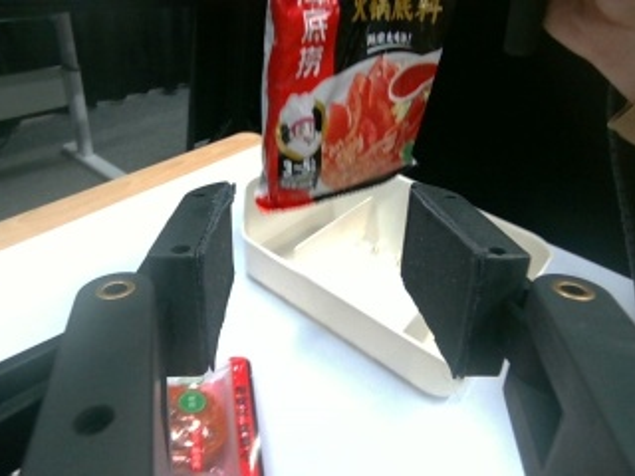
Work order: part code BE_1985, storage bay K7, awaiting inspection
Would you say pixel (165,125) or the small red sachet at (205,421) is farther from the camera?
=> pixel (165,125)
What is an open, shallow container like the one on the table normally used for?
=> It is normally used for holding or sorting small items.
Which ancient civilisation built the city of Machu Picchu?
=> Machu Picchu was built by the Inca.
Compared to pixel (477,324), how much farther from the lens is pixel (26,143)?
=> 179cm
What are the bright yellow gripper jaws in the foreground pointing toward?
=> The jaws are black, not yellow; they point toward the tray.
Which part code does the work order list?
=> BE_1985
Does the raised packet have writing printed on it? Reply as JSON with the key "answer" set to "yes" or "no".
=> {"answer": "yes"}
